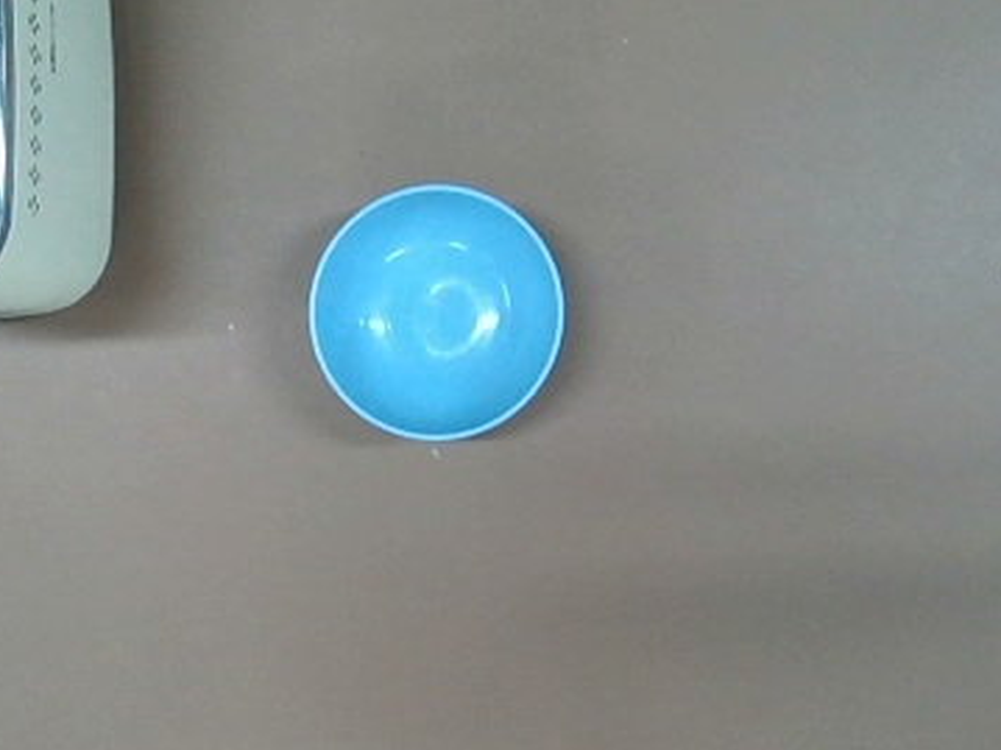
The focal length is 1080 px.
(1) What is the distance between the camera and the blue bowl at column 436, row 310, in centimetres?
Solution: 61
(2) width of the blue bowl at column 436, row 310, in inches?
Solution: 6
